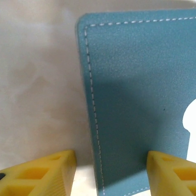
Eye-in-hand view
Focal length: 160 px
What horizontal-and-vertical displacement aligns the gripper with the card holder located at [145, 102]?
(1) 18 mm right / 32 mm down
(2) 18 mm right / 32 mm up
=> 2
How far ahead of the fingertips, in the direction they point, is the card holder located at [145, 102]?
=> 8 mm
